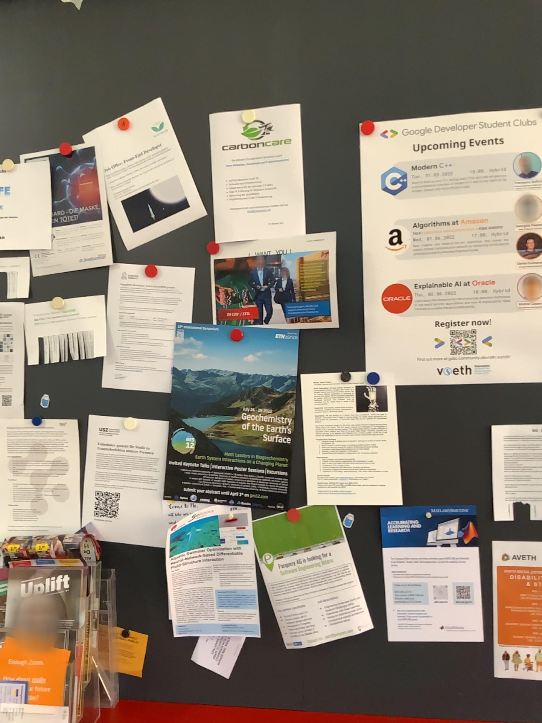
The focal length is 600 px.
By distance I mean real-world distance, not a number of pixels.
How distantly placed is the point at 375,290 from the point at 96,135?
2.49ft

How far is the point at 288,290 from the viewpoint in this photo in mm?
1337

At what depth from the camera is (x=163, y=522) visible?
1410 mm

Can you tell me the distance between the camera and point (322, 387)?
136cm

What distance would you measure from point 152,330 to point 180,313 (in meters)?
0.08

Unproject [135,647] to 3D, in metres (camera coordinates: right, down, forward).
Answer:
(-0.32, 0.70, 1.43)

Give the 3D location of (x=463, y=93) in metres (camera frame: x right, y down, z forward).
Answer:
(0.42, -0.57, 1.31)

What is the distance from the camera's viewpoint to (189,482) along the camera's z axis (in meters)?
1.40

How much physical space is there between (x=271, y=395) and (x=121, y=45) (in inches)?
35.4

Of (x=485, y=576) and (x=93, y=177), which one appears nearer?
(x=485, y=576)

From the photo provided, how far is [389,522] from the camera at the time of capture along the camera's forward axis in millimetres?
1332

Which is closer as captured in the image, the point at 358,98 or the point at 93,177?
the point at 358,98

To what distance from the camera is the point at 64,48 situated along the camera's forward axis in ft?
4.75

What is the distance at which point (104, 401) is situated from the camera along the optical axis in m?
1.44

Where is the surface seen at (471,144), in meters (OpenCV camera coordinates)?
(0.43, -0.45, 1.30)

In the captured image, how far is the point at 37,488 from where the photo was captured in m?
1.47

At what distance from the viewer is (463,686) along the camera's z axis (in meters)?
1.31

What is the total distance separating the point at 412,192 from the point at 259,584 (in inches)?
37.2

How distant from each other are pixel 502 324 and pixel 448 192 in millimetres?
309

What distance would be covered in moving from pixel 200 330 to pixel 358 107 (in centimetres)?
61
